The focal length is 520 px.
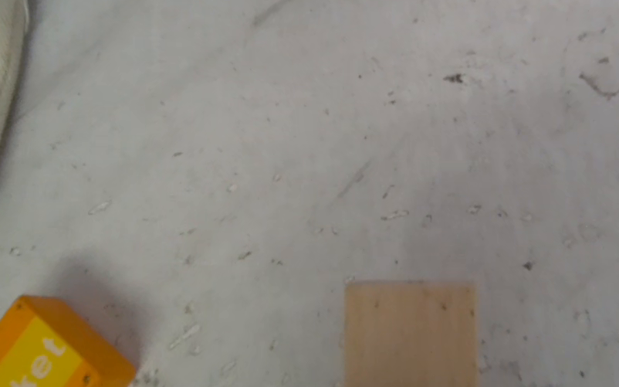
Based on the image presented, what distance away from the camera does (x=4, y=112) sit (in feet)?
0.522

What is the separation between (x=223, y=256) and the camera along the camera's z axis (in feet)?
0.455

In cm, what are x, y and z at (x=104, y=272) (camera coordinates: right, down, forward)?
(-5.0, 1.8, 14.6)

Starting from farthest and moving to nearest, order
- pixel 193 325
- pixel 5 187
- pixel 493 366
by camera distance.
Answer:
pixel 5 187
pixel 193 325
pixel 493 366

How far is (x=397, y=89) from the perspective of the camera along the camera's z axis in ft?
0.446

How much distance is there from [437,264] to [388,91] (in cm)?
4.5

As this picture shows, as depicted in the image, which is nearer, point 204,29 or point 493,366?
point 493,366

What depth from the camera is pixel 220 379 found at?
0.133 metres

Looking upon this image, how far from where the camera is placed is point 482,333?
11.9 centimetres

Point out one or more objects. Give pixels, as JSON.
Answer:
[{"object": "tan block", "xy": [410, 357]}]

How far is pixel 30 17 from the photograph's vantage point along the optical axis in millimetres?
169

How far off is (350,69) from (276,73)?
0.067ft

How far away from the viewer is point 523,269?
4.67 inches

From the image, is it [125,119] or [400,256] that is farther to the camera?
[125,119]

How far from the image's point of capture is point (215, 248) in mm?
140

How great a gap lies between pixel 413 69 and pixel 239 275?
0.220 ft

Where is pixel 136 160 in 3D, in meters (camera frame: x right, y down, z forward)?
(-0.044, -0.009, 0.151)

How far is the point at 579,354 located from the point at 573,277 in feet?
0.054
